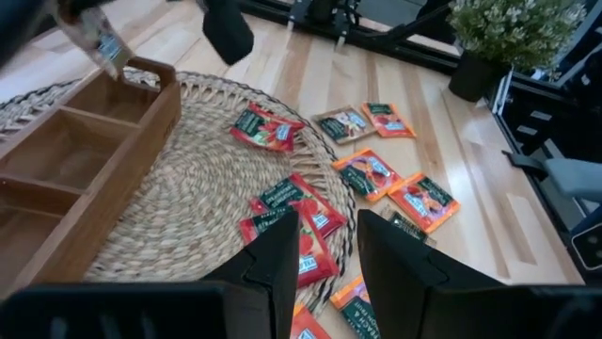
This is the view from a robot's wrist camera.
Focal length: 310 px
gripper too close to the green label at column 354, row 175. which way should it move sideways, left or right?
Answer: left
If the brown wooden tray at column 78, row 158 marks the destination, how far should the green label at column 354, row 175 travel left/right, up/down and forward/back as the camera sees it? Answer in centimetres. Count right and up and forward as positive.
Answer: (-25.9, 1.6, -9.0)
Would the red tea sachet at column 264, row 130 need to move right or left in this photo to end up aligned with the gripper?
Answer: right
